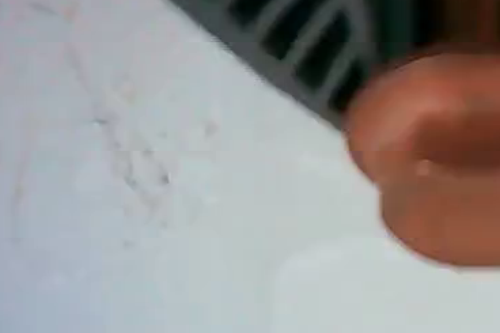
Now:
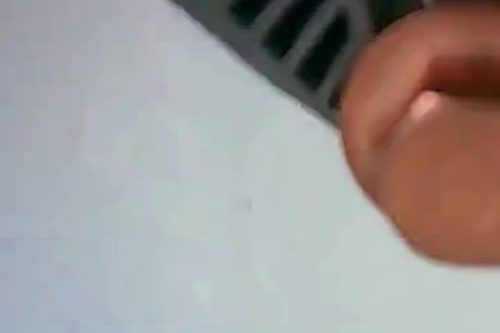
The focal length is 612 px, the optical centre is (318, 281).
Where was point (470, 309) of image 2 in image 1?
out of view
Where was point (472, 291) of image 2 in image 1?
out of view
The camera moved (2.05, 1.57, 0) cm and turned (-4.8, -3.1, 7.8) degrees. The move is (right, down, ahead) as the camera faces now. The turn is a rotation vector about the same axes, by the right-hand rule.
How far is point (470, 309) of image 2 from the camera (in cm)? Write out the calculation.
Same point in image 1: out of view, so can't triangulate
Depth ≈ 28.2 cm
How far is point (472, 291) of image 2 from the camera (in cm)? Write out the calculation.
Same point in image 1: out of view, so can't triangulate
Depth ≈ 28.4 cm
